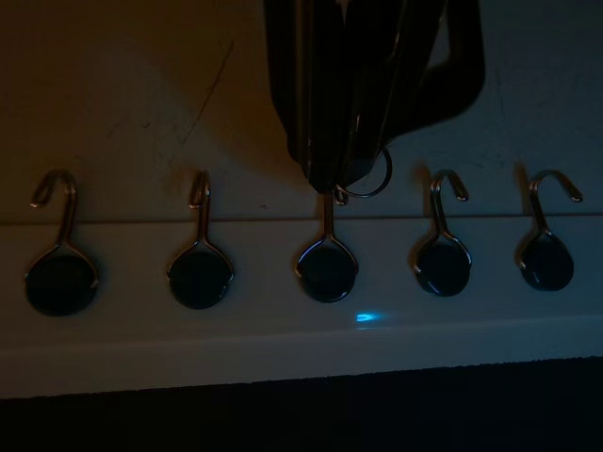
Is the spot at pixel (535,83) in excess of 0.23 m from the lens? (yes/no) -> No.
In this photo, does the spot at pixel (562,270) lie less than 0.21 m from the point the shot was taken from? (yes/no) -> Yes.
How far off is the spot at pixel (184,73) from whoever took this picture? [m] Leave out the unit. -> 0.113
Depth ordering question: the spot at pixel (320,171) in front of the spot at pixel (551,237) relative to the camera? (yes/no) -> Yes.
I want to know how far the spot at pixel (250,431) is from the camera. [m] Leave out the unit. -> 0.112
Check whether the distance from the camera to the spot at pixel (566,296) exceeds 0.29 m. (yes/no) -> No.
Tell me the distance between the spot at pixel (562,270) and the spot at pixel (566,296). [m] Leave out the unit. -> 0.010
